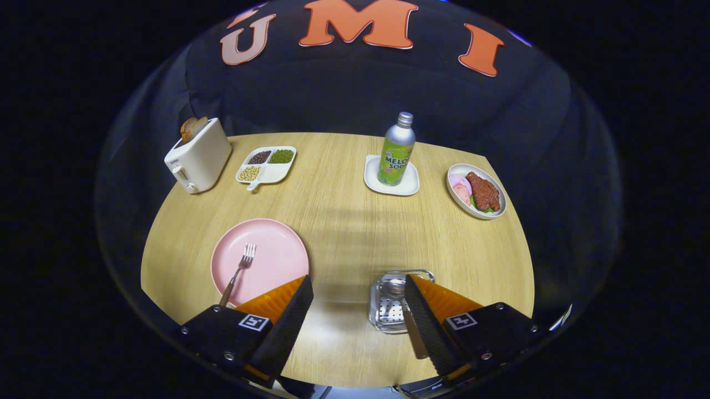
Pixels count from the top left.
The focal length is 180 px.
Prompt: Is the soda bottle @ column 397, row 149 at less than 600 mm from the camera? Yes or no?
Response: Yes.

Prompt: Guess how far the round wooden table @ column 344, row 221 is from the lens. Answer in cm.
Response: It's about 35.7 cm away.

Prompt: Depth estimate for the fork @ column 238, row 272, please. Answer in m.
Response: The depth is 0.254 m.

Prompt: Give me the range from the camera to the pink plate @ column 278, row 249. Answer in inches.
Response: Around 11.8 in.

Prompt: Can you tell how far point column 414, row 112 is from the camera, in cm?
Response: 50.3 cm or so.

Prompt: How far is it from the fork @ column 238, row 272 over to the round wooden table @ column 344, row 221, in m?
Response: Roughly 0.236 m in a straight line.

